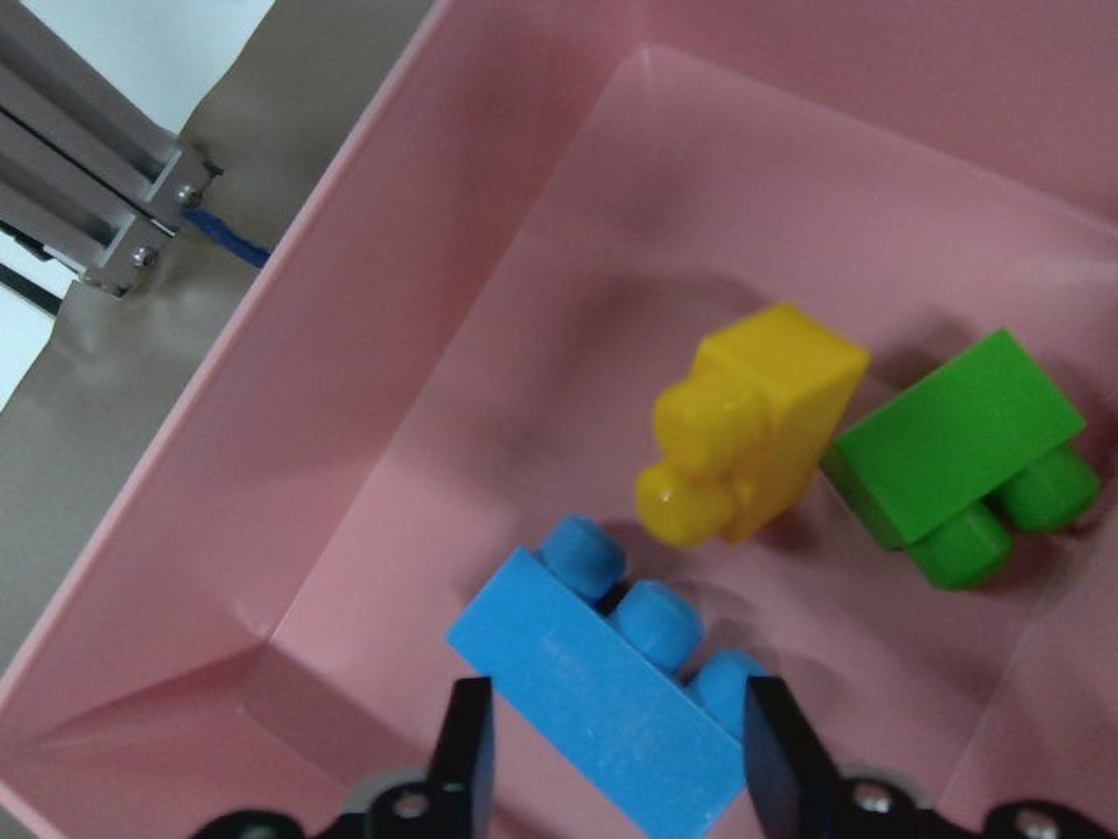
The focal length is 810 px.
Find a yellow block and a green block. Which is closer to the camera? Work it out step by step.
Yellow block: at (755, 411), depth ≈ 21.5 cm
Green block: at (975, 436), depth ≈ 24.0 cm
Depths: 21.5 < 24.0
Answer: yellow block
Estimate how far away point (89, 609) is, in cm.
20.9
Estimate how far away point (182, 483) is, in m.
0.219
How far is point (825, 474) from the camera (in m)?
0.271
